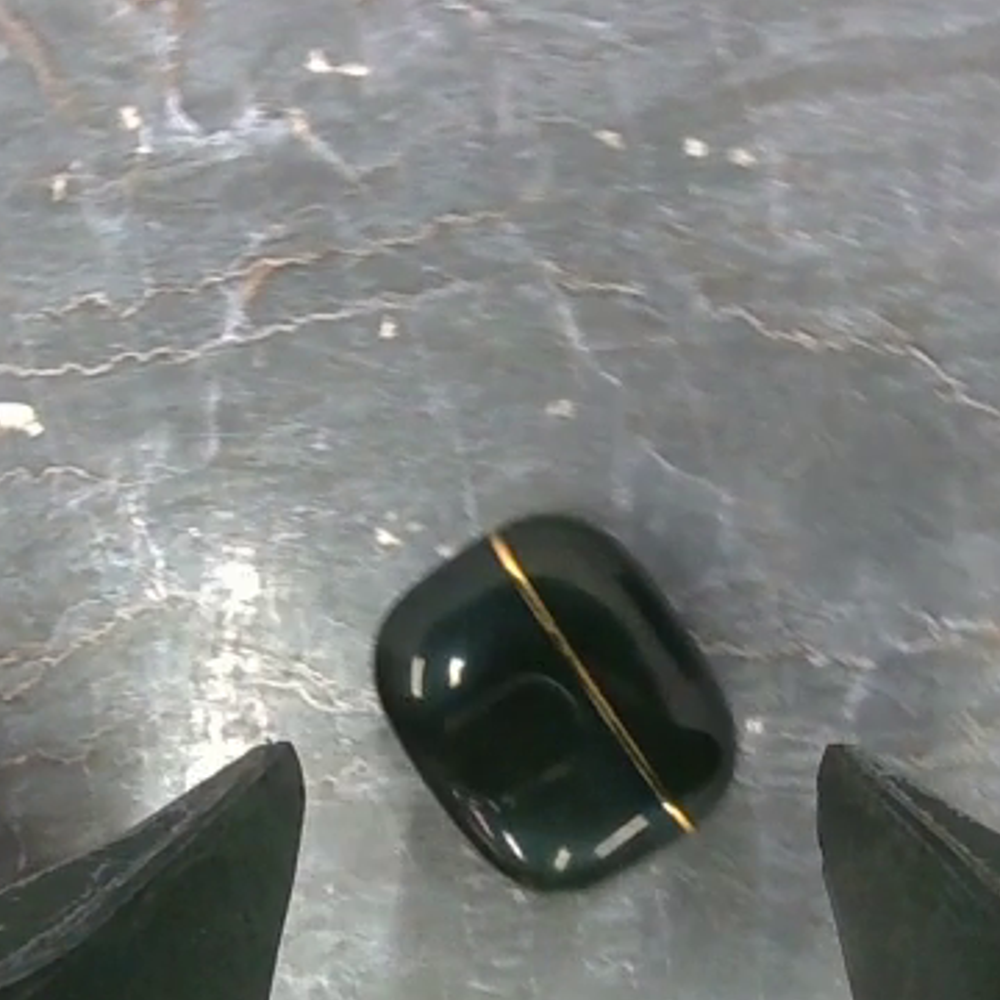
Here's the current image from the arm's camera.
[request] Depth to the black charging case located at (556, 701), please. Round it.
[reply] Around 15 centimeters
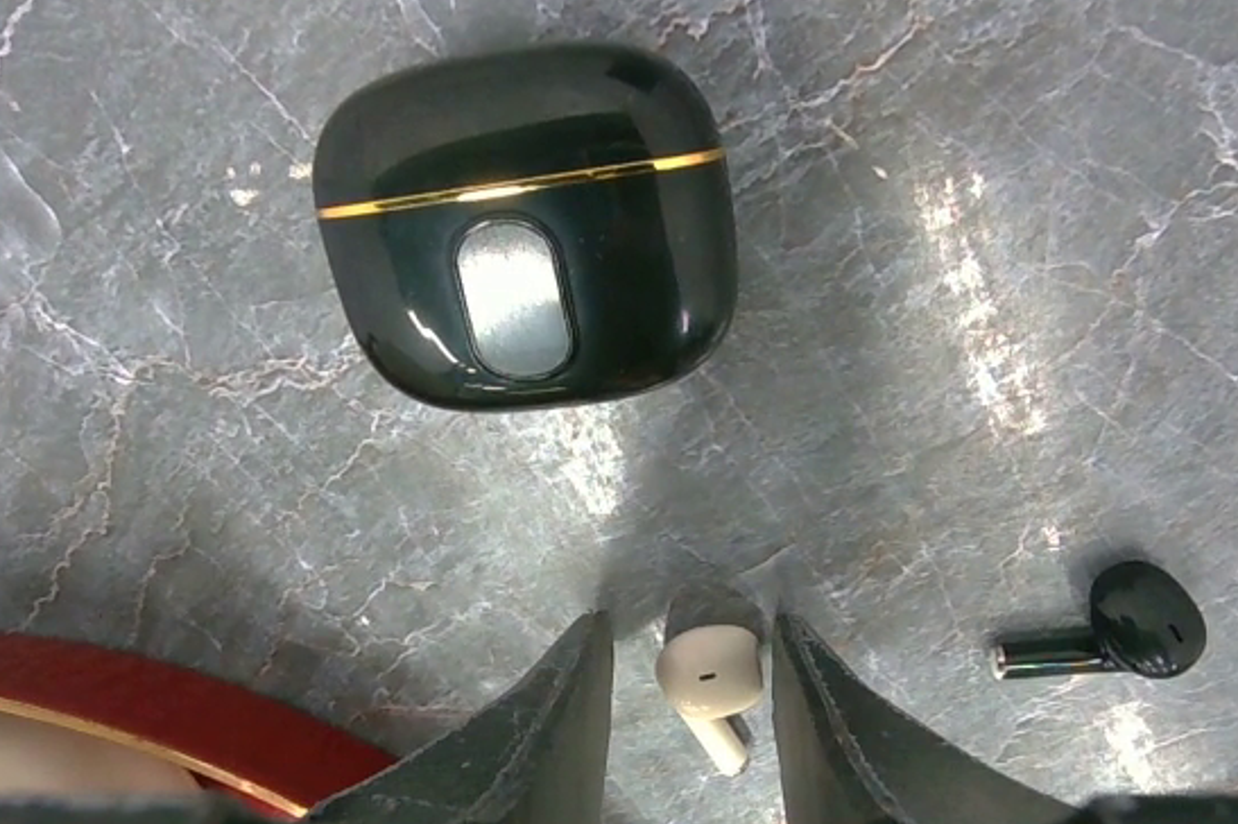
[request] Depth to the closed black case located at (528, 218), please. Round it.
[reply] Around 11 centimeters
